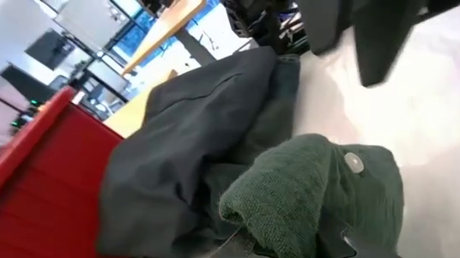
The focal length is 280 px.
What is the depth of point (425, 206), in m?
0.22
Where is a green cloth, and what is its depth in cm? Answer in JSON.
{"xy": [299, 179], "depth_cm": 8.5}
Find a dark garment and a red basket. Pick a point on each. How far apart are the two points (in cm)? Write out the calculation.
Dark garment: at (219, 110), depth ≈ 33.5 cm
Red basket: at (45, 170), depth ≈ 35.7 cm
Difference in the image plane ≈ 24.1 cm
Depth difference = 35.7 - 33.5 = 2.2 cm
Distance = √(difference in the image plane² + depth difference²) = √(24.1² + 2.2²) = 24.2 cm
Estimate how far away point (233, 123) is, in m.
0.33
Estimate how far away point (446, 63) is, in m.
0.29
